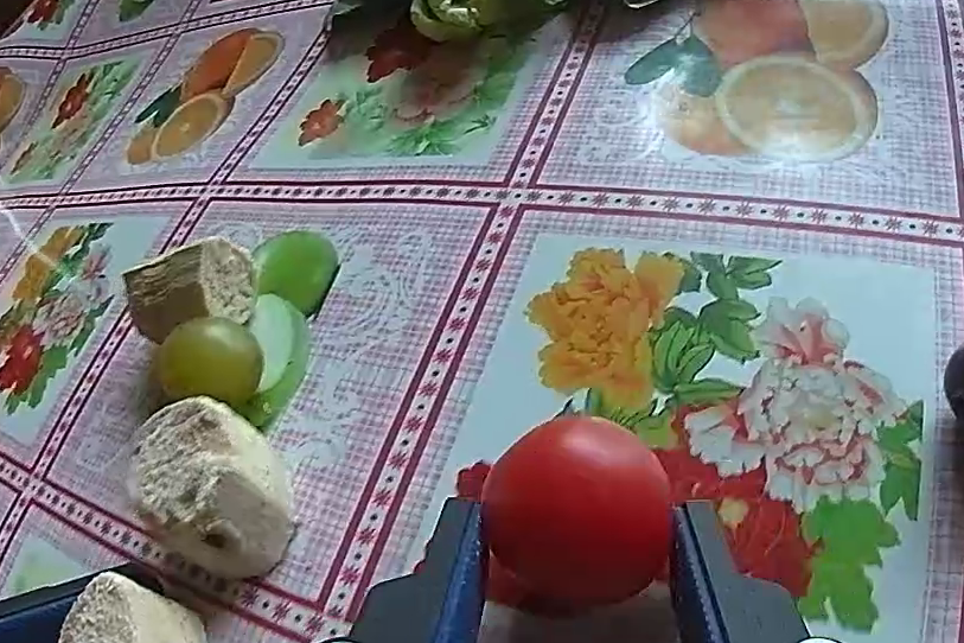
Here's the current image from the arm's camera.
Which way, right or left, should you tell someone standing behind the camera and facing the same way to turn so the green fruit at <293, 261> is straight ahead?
Left.
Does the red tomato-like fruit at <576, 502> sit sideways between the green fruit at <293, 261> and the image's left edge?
No.
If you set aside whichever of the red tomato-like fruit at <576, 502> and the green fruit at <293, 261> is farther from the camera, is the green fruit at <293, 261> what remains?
No.
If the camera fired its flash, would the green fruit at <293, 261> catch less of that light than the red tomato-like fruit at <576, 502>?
Yes.
